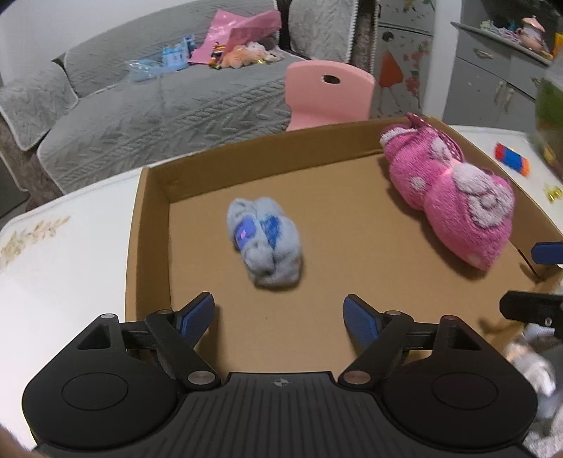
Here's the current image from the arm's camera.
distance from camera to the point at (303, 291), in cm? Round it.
Estimated at 17 cm.
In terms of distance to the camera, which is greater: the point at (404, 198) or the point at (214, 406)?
The point at (404, 198), it's more distant.
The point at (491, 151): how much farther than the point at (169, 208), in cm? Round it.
It's 7 cm farther away.
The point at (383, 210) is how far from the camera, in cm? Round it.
21 cm.
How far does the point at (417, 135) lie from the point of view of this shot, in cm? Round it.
Approximately 18 cm.
